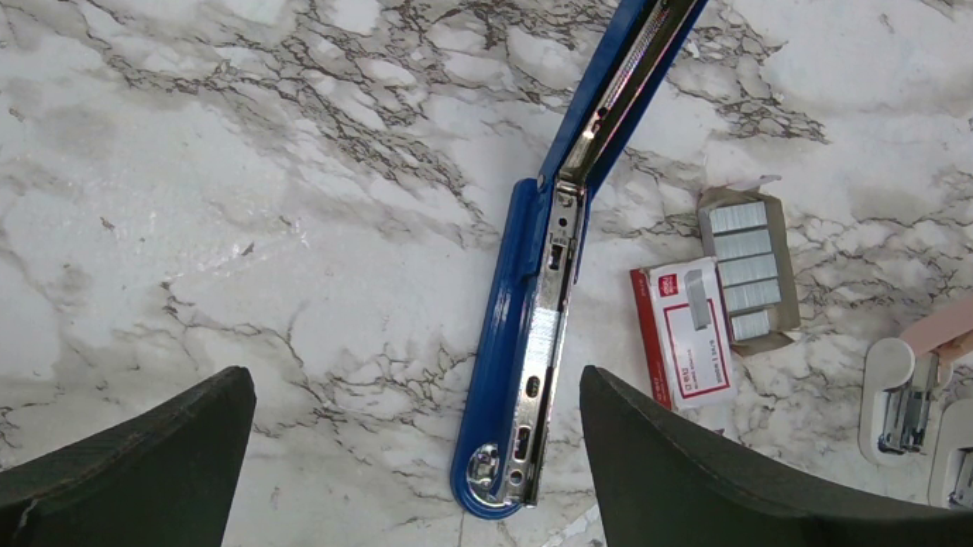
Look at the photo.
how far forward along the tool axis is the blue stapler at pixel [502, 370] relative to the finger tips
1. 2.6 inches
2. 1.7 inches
1
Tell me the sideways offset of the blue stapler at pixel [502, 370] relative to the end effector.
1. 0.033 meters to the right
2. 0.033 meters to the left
1
